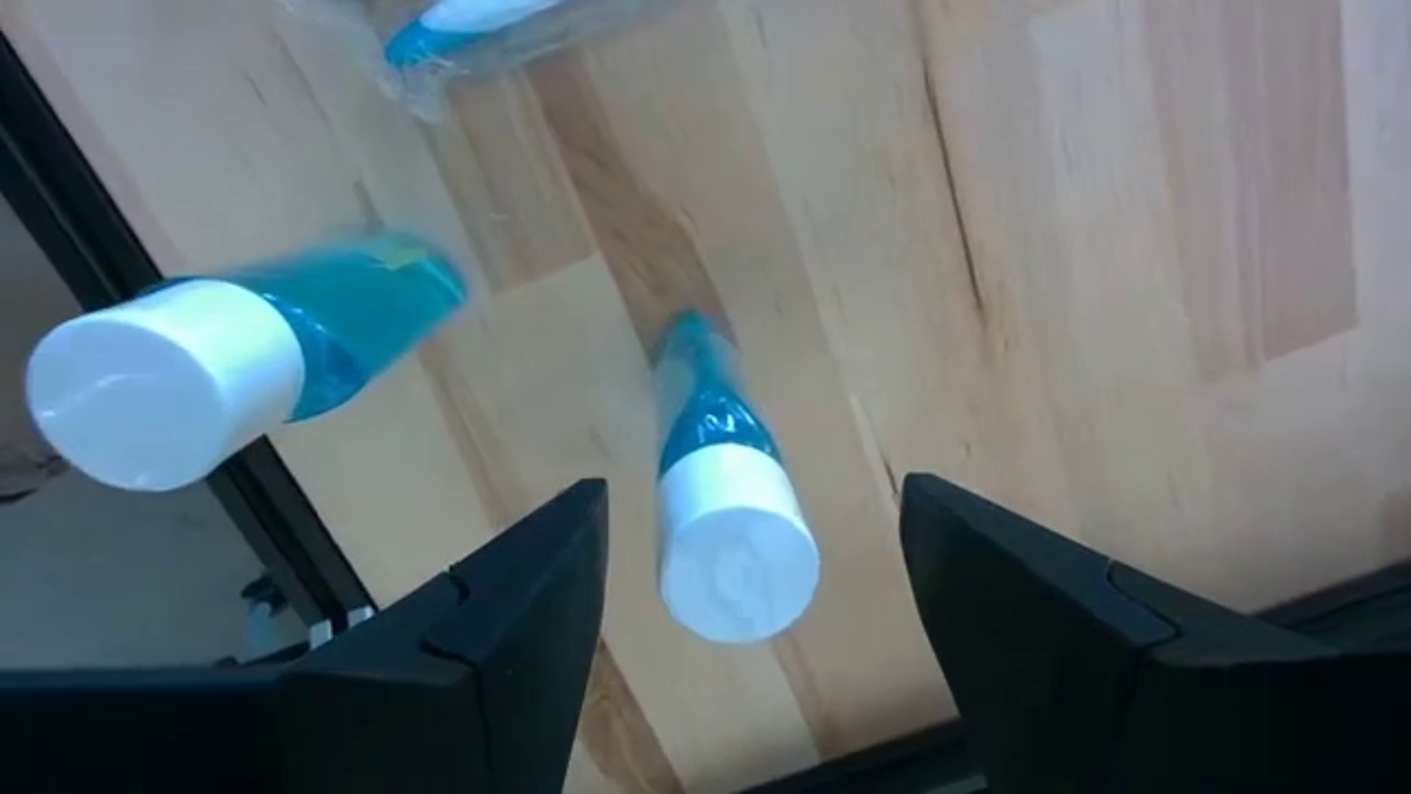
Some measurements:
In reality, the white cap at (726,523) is 0.020 metres wide.
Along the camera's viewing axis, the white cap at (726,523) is 0.093 metres out.
